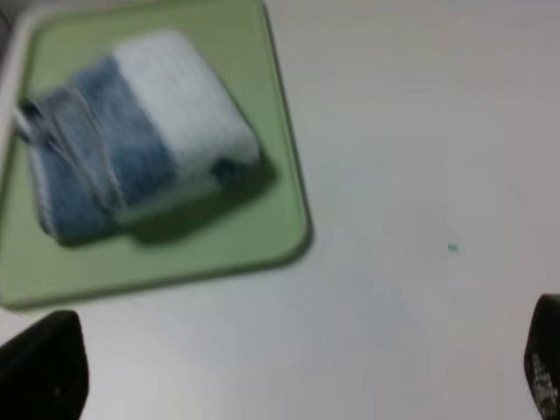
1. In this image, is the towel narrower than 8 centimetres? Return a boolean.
False
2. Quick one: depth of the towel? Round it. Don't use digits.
Forty centimetres
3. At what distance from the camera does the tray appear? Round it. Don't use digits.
Forty-two centimetres
